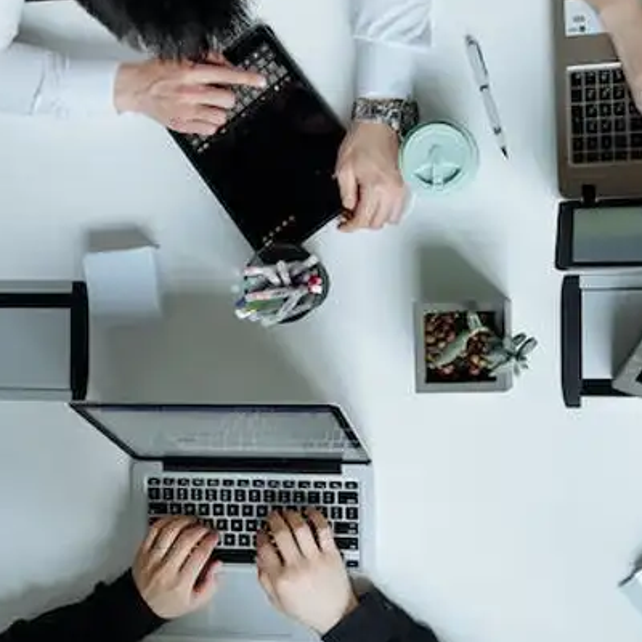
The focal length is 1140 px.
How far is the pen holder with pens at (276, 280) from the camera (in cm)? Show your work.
Edges: (236, 287), (329, 287)
Real size: about 9.6 cm
Apparent size = 329 - 236 = 93 px
Distance = focal length * real size / apparent size = 1140 * 9.6 / 93 = 117.7 cm
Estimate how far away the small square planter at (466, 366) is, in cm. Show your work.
Edges: (413, 329), (511, 329)
Real size: about 10.0 cm
Apparent size = 511 - 413 = 98 px
Distance = focal length * real size / apparent size = 1140 * 10.0 / 98 = 116.3 cm
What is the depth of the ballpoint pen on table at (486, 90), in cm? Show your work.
Edges: (468, 34), (505, 157)
Real size: about 13.3 cm
Apparent size = sqrt((505 - 468)^2 + (157 - 34)^2) = 128 px
Distance = focal length * real size / apparent size = 1140 * 13.3 / 128 = 118.5 cm
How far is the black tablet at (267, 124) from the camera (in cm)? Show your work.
Edges: (223, 53), (341, 216)
Real size: about 21.5 cm
Apparent size = sqrt((341 - 223)^2 + (216 - 53)^2) = 201 px
Distance = focal length * real size / apparent size = 1140 * 21.5 / 201 = 121.9 cm
